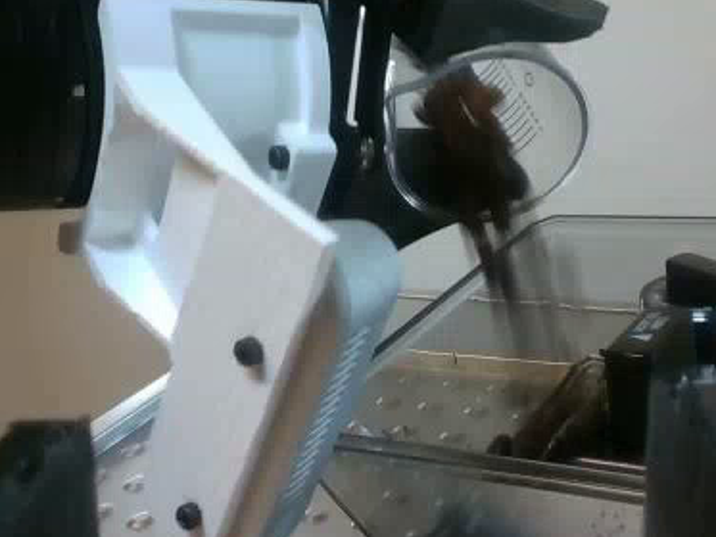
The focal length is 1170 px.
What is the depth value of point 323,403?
224 millimetres
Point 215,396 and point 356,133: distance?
85 millimetres
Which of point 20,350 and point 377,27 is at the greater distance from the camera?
point 20,350
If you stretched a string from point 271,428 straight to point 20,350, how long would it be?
1546 millimetres
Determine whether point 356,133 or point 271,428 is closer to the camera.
point 271,428
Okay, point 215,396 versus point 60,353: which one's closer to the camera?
point 215,396
